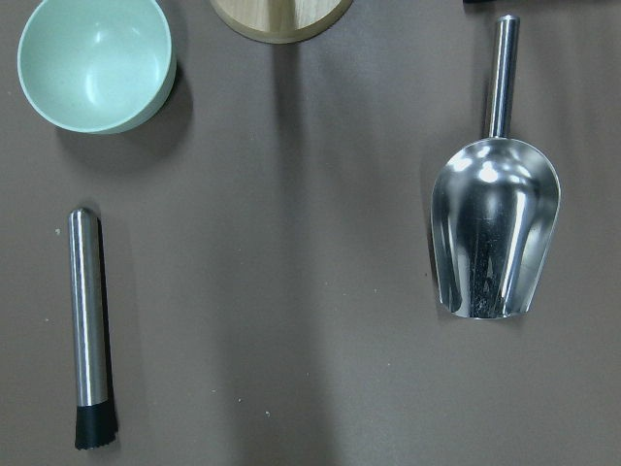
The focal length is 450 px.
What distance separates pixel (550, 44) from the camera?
The camera is 15.3 inches from pixel (550, 44).

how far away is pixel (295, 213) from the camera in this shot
15.7 inches.

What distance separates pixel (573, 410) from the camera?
Depth: 14.3 inches.

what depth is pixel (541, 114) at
That's 15.2 inches.

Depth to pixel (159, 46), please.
Roughly 15.8 inches from the viewpoint.

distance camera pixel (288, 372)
15.3 inches from the camera.

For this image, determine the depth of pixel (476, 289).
Depth: 14.2 inches.

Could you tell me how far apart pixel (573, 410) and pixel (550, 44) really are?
The distance is about 12.2 inches.

